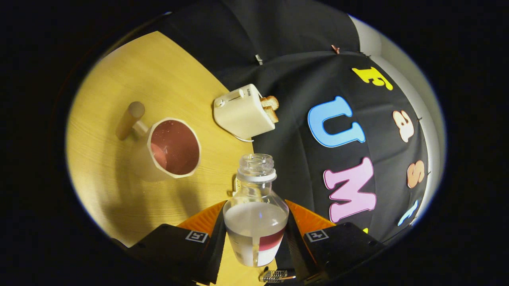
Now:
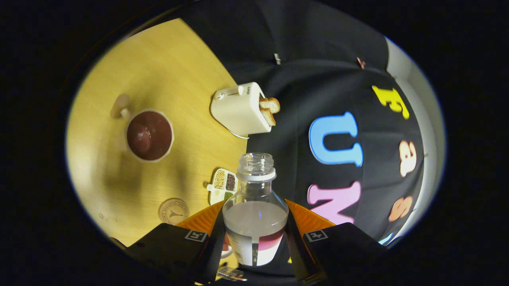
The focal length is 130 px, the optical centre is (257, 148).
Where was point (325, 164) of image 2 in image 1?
[331, 147]
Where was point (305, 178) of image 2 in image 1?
[317, 165]
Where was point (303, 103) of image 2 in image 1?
[294, 96]
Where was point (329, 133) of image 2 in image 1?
[326, 118]
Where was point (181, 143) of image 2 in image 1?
hidden
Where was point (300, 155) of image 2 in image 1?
[306, 145]
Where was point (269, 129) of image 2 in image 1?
[273, 126]
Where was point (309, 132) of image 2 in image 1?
[308, 121]
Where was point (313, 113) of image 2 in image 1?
[307, 104]
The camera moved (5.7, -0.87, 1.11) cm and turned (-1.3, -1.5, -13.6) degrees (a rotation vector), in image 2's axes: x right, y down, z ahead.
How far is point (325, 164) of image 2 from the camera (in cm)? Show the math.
In image 1: (331, 147)
Lens distortion: too large to triangulate
Depth: about 57.8 cm
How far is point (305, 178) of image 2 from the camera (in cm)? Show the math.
In image 1: (317, 165)
Lens distortion: too large to triangulate
Depth: about 59.2 cm
